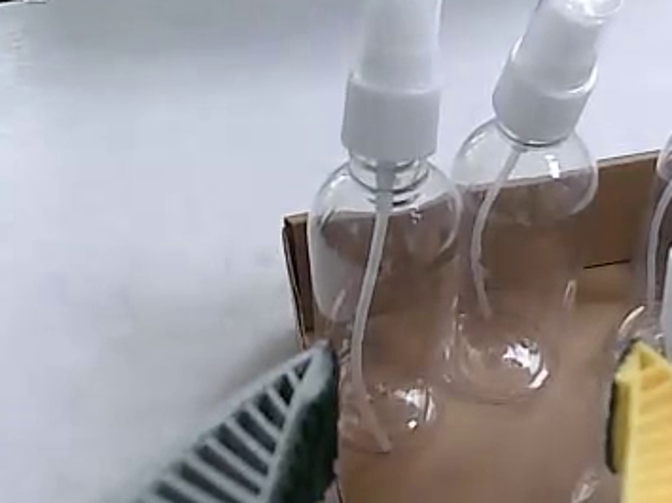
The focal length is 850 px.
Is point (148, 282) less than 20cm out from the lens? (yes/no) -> no
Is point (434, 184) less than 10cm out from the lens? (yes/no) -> no
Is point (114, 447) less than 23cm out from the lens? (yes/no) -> no
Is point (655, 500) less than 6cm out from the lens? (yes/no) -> no
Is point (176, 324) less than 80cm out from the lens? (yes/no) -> yes
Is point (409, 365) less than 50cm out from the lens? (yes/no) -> yes
